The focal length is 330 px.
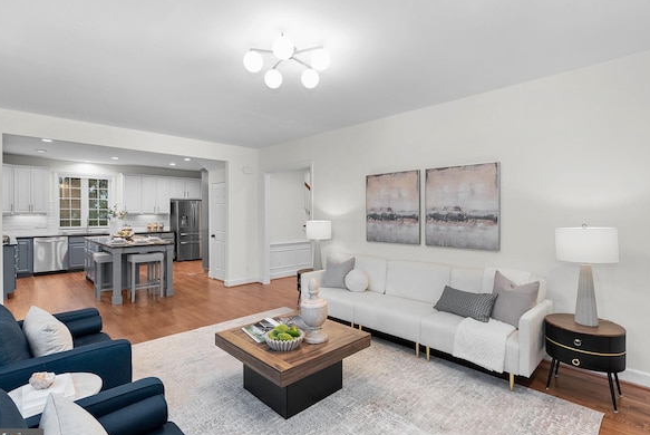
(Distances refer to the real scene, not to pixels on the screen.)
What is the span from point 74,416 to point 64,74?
318 centimetres

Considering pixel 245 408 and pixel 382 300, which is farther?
pixel 382 300

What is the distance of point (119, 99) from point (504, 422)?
4.72m

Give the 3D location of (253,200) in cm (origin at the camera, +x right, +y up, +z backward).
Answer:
(-147, 36, -674)

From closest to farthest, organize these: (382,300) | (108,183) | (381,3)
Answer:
1. (381,3)
2. (382,300)
3. (108,183)

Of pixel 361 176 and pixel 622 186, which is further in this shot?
pixel 361 176

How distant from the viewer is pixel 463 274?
3.51 meters

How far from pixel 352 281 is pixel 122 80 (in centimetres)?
332

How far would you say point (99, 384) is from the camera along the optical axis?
186 centimetres

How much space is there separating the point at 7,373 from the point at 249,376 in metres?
1.48

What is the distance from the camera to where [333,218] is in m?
5.28

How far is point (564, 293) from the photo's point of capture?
3096 mm

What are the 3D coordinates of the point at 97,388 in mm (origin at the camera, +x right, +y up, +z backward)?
(-1247, -937, -1799)

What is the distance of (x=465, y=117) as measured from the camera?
3.76m

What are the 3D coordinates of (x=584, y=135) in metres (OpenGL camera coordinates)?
(2.36, 0.74, -2.99)

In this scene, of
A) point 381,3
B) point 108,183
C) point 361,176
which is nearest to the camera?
point 381,3

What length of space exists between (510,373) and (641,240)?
1548mm

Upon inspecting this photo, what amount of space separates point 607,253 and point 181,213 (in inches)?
368

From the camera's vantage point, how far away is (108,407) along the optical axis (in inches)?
58.5

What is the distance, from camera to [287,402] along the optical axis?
90.5 inches

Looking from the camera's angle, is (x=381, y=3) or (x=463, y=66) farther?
(x=463, y=66)

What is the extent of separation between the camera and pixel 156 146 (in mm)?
5359

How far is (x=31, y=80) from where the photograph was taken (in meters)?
3.17
